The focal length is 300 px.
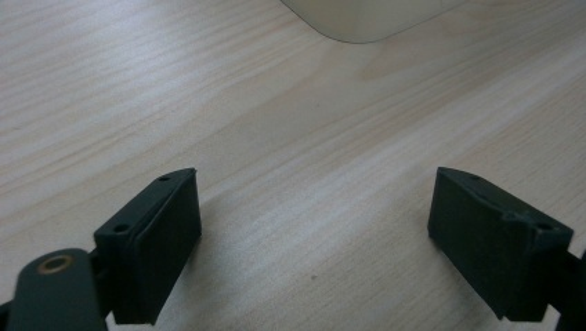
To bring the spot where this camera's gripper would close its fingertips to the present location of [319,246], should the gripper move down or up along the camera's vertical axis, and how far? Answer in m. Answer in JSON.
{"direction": "down", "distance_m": 0.021}

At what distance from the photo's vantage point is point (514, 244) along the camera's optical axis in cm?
6.1

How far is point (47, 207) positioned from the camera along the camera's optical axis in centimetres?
11.3

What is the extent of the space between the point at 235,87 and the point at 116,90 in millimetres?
56

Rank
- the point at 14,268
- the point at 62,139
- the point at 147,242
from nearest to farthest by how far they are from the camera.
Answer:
1. the point at 147,242
2. the point at 14,268
3. the point at 62,139

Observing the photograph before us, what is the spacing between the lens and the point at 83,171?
4.74 inches

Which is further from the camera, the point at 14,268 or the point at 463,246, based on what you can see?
the point at 14,268

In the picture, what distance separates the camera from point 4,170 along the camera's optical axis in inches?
4.74

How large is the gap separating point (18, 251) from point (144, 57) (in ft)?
0.330

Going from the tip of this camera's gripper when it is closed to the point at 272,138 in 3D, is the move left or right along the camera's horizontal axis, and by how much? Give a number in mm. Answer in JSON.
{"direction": "left", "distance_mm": 18}

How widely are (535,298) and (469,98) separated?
10.4 cm

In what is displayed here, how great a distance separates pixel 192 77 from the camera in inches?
5.75

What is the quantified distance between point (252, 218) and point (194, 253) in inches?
0.92

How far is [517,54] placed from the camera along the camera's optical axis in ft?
0.512

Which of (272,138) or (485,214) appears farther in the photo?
(272,138)

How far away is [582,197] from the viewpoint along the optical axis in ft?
0.382

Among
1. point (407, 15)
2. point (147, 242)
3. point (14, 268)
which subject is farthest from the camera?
point (407, 15)

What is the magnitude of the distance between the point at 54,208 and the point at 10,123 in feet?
0.174

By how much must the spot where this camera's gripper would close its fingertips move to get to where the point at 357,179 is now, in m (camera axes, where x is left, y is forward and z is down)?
(-0.016, 0.006, -0.002)

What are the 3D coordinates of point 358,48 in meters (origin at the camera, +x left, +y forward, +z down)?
(-0.034, 0.157, -0.061)

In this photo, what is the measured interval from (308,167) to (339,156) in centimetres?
1.4

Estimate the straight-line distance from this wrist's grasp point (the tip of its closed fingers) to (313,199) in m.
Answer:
0.006

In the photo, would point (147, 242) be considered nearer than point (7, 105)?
Yes

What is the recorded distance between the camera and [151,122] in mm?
133

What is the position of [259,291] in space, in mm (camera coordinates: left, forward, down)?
(11, 99, 42)

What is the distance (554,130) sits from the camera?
13.2 cm

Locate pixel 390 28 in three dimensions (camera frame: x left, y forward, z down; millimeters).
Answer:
(-51, 156, -72)
